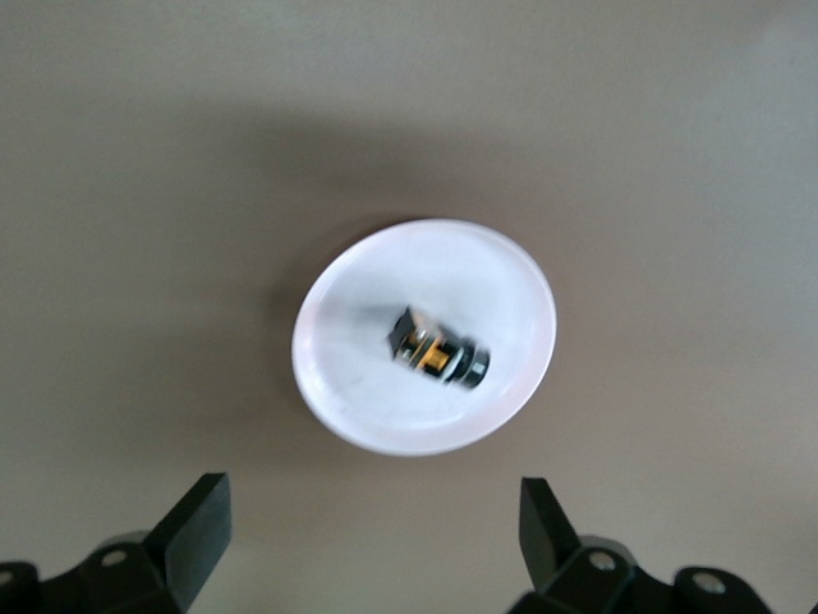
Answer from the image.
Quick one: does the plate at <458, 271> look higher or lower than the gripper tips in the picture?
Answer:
higher
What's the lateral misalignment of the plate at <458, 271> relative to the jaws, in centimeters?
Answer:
right: 4.5 centimeters
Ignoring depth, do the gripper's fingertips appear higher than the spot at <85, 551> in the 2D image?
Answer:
yes
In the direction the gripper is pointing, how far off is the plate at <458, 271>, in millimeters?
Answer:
189 millimeters
